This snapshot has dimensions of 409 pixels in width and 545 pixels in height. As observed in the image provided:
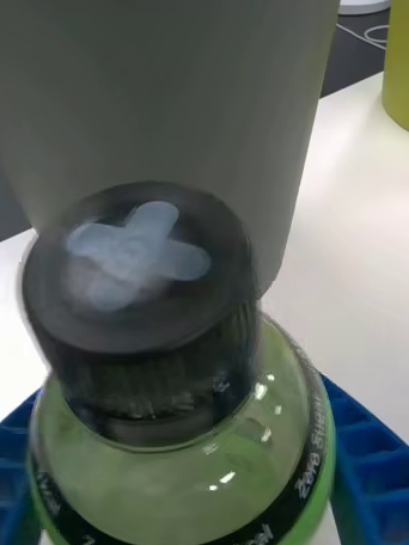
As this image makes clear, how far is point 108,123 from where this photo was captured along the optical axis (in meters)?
0.163

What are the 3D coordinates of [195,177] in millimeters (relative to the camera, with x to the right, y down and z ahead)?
(-4, -39, 191)

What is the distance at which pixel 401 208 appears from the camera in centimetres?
34.6

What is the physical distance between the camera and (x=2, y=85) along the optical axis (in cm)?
15.4

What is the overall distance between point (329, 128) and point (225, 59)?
29.1 cm

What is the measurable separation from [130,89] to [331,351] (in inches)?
7.52

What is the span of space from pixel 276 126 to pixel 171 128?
0.050m

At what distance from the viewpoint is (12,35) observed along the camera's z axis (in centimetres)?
13.5

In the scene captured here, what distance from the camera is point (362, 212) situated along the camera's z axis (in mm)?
347

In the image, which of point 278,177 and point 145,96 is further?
point 278,177

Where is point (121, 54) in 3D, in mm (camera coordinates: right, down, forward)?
(-26, -67, 140)

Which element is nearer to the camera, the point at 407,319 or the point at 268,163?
the point at 268,163

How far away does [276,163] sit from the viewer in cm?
21.3

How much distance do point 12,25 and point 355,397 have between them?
9.06 inches

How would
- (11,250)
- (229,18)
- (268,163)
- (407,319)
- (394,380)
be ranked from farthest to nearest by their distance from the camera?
(11,250) → (407,319) → (394,380) → (268,163) → (229,18)

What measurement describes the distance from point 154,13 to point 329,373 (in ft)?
0.680

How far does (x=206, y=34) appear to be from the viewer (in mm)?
141

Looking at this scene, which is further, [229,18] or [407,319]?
[407,319]

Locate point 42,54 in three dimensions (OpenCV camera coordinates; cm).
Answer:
(-5.0, -6.8, 14.0)

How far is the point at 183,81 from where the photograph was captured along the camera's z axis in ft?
0.503

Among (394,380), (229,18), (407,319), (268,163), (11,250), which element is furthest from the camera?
(11,250)

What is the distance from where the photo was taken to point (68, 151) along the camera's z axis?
17.5 centimetres

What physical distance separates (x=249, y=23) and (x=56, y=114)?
0.072m
